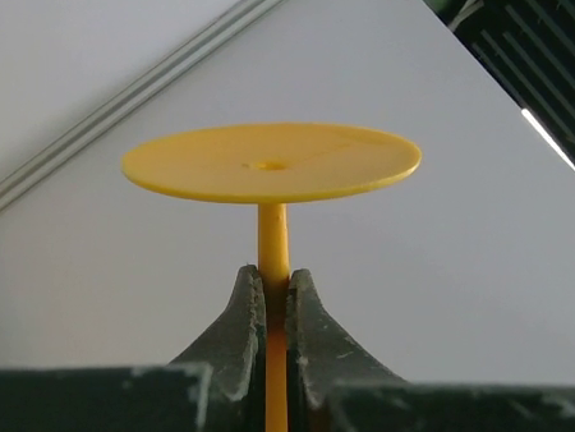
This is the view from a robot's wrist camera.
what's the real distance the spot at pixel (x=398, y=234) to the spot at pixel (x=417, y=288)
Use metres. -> I'd say 0.084 meters.
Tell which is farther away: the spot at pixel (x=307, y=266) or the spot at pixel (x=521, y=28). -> the spot at pixel (x=521, y=28)
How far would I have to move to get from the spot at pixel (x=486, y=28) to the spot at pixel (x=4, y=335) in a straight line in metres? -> Around 2.713 meters, point to point.
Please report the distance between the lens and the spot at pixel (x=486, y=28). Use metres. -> It's roughly 2.681 meters from the lens.
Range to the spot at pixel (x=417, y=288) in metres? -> Looks like 0.745 meters.
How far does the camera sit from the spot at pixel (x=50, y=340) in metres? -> 0.767 meters.
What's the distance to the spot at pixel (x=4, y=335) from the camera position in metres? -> I'd say 0.769 meters.
